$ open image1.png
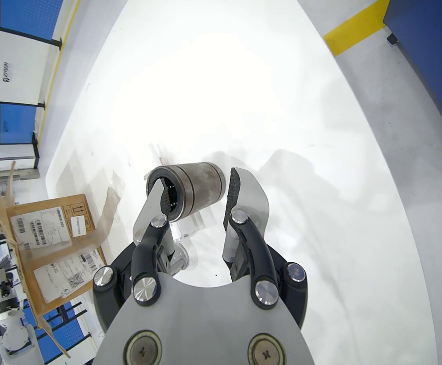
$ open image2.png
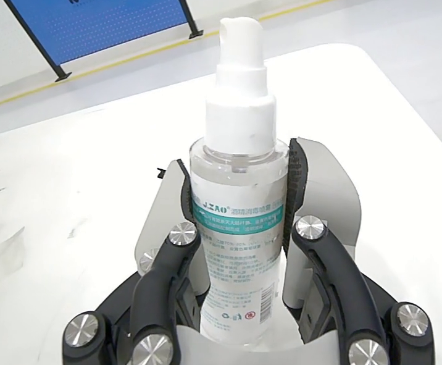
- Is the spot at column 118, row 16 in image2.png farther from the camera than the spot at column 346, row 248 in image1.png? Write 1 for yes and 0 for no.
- 1
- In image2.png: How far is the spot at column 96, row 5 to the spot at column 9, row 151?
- Roughly 112.2 inches.
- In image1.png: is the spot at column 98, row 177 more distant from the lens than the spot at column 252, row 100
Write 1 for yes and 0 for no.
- 1
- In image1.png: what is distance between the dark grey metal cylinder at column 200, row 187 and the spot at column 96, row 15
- Roughly 98.6 inches.
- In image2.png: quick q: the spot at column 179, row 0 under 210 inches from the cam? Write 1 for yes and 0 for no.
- 1
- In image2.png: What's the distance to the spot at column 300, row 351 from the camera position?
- Roughly 2.4 inches.
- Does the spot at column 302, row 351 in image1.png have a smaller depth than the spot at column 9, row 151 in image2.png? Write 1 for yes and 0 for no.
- 1
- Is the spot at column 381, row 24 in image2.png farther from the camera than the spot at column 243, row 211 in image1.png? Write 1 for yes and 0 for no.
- 1
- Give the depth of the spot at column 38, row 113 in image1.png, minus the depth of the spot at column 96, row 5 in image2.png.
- 18.7 inches.
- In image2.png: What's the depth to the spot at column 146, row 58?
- Roughly 107.2 inches.
